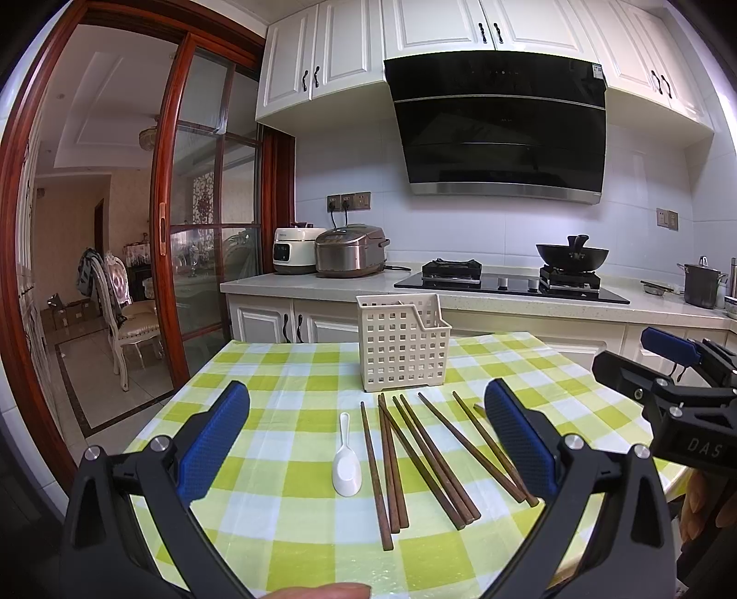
- point (392, 384) distance from viewpoint: 45.4 centimetres.
- point (138, 280) z-depth: 315.4 centimetres.
- nearer of point (310, 493) and point (435, 205): Point (310, 493).
- measured depth of point (330, 143): 141.8 centimetres.
- point (438, 103) depth (from camera): 89.5 centimetres.
- sensor-to-point (290, 284) distance: 105.6 centimetres.
- point-to-point distance point (392, 384)–point (310, 493): 24.2 centimetres.
